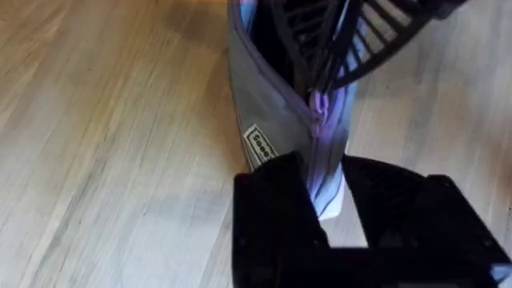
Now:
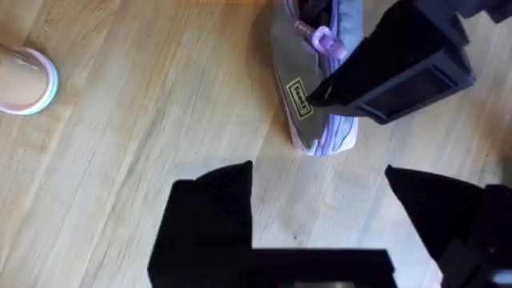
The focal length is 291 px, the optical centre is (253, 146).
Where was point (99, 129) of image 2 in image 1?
[17, 186]
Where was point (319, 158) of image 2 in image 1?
hidden
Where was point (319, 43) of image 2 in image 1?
moved
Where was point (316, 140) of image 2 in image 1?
moved
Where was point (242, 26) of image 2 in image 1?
[205, 58]
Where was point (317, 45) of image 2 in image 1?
moved
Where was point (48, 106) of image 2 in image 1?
out of view
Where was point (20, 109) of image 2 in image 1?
out of view
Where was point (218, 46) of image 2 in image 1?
[176, 81]
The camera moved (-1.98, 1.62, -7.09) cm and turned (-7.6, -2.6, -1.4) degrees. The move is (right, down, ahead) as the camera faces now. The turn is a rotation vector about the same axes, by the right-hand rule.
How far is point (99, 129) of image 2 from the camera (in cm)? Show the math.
Match in image 1: (17, 186)
Lens distortion: small
With the camera's turn undone = (17, 186) rotated by (7.6, 2.6, 1.4) degrees = (39, 141)
Shift in x = 39 − 99 = -60 px
Pixels from centre = 39 − 253 = -214 px
Depth = (focal length × move right − pixels from centre × move ahead) / shift = (291 × (-1.98) − (-214) × (-7.09)) / (-60) = (-576.18 − 1517.26) / (-60) = -2093.44 / (-60) = 34.9 cm
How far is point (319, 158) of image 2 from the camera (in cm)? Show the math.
Match in image 1: hidden, so can't triangulate
Depth ≈ 34.4 cm
